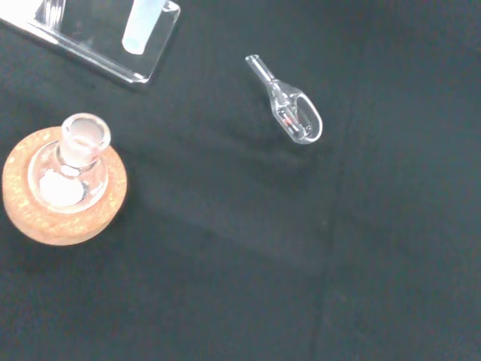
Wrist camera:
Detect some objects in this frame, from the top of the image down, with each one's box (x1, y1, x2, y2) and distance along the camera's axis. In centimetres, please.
clear plastic tray: [0, 0, 180, 85]; 39.5 cm
clear glass scoop: [246, 55, 322, 144]; 45.7 cm
clear glass flask: [28, 114, 110, 214]; 29.2 cm
round cork ring: [2, 127, 127, 246]; 29.4 cm

